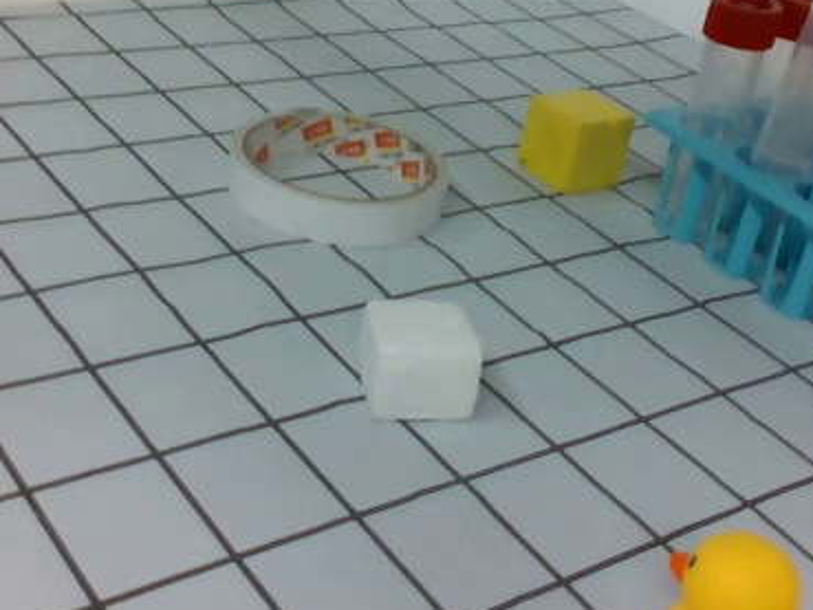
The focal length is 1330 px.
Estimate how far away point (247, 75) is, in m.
0.666
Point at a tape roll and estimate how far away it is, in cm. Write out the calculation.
Pixel: (269, 146)
Opposite edges: (233, 161), (444, 196)
Span in the image = sqrt((444 - 233)^2 + (196 - 161)^2) = 214 px
Physical span: about 8.8 cm
Distance = focal length * physical span / span in the image = 1330 * 8.8 / 214 = 54.7 cm
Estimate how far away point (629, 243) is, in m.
0.567
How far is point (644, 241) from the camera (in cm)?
57.1
